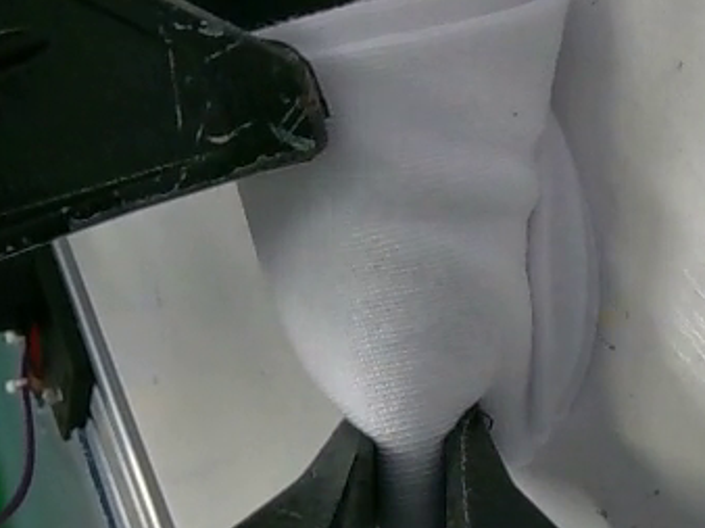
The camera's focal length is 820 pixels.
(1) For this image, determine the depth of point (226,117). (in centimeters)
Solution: 10.9 centimeters
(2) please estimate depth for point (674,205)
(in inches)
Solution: 4.8 inches
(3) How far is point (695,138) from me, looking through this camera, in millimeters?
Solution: 117 millimeters
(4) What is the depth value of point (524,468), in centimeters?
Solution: 15.8 centimeters
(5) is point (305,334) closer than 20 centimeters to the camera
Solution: Yes
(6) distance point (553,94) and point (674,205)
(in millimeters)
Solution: 31 millimeters
